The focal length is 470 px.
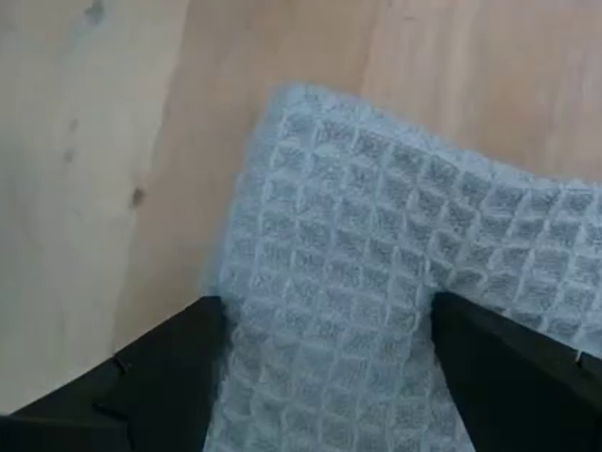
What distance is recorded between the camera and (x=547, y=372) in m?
0.069

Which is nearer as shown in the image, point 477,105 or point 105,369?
point 105,369

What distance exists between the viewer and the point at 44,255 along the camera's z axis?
0.117m

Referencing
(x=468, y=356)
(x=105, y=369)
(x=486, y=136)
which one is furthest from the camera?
(x=486, y=136)

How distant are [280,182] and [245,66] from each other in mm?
33

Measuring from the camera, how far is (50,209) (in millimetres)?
117

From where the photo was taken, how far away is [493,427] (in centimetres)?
8.3

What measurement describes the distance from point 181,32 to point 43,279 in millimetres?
72

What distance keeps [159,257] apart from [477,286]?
76 millimetres

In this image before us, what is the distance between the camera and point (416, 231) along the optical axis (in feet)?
0.355

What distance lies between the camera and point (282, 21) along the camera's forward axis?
0.117 metres

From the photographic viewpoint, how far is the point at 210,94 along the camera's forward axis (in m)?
0.117

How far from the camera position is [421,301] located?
0.356 feet

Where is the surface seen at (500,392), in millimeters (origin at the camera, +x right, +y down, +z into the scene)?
(34, 28, 81)

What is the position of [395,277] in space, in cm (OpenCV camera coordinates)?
(2.1, 1.2, 10.8)

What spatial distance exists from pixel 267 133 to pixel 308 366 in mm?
54

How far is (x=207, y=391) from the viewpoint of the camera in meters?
0.089

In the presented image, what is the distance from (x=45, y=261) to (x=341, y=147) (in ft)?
0.260

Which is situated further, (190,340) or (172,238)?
(172,238)

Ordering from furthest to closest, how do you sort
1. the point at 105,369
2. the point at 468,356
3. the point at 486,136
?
1. the point at 486,136
2. the point at 468,356
3. the point at 105,369

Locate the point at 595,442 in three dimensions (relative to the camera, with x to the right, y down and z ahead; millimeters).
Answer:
(37, 27, 60)

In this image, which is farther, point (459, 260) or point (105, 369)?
point (459, 260)

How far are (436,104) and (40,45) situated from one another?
0.333ft
